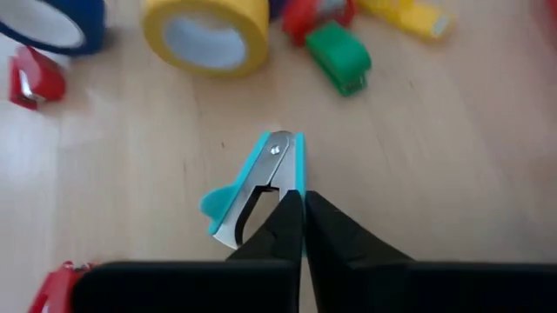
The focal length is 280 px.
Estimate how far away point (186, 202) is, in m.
0.151
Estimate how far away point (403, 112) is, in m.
0.144
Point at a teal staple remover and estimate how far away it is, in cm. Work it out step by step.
Position in the image: (273, 169)
Opposite edges: (215, 236), (304, 142)
Apparent size = √((304 - 215)² + (236 - 142)²) = 129 px
Actual size ≈ 5.6 cm
Depth = focal length · actual size / apparent size = 280 · 5.6 / 129 = 12.2 cm
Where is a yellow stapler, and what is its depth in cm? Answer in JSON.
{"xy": [419, 17], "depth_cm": 15.0}
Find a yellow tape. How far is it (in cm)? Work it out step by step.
Position in the image: (223, 50)
Opposite edges: (145, 38), (267, 38)
Apparent size = 267 - 145 = 122 px
Actual size ≈ 6.0 cm
Depth = focal length · actual size / apparent size = 280 · 6.0 / 122 = 13.8 cm
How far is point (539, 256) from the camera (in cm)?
11.6
